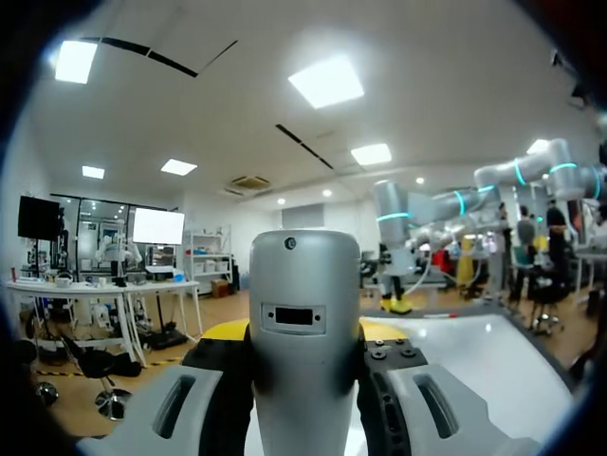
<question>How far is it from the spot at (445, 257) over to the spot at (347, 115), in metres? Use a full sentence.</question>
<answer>Between the spot at (445, 257) and the spot at (347, 115), the distance is 3.25 meters.</answer>
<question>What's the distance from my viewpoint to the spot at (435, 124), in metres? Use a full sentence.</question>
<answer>The z-distance from the camera to the spot at (435, 124) is 2.09 meters.</answer>
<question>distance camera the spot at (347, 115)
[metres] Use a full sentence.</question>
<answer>From the lens, the spot at (347, 115) is about 2.18 meters away.</answer>
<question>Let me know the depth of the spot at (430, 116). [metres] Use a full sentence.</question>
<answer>The distance between the camera and the spot at (430, 116) comes out to 1.95 meters.</answer>
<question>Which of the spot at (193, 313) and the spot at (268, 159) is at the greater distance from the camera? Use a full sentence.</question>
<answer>Given the spot at (193, 313) and the spot at (268, 159), the farther one from the lens is the spot at (268, 159).</answer>
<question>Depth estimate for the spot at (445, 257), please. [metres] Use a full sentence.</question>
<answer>The camera depth at the spot at (445, 257) is 3.39 meters.</answer>
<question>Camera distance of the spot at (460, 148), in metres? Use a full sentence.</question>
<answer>The camera depth at the spot at (460, 148) is 2.54 meters.</answer>
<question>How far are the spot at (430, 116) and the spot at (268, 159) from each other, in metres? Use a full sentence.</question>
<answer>From the spot at (430, 116) to the spot at (268, 159) it is 2.68 meters.</answer>
